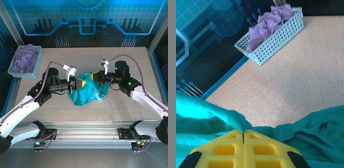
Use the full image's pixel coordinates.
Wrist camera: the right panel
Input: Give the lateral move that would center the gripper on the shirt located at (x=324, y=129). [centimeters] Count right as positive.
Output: 17.4
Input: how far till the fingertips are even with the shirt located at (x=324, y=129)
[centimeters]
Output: 14.9
